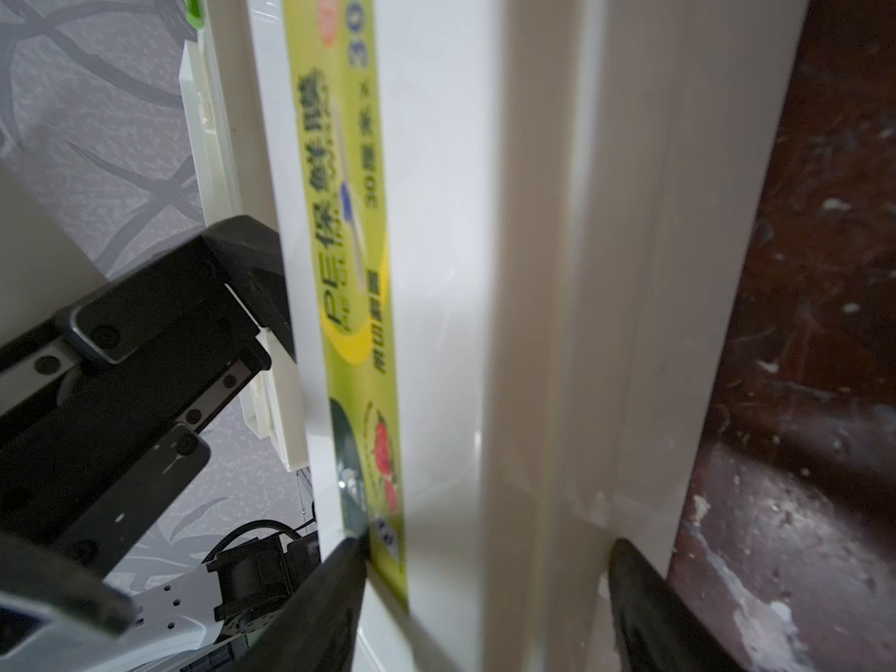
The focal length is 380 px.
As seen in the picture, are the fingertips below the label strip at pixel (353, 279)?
Yes.
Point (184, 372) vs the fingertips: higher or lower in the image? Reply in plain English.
In the image, point (184, 372) appears higher than the fingertips.
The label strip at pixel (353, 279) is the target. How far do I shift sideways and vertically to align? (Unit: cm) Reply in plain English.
Lining the jaws up with the label strip at pixel (353, 279) requires a translation of 2 cm to the left and 7 cm up.
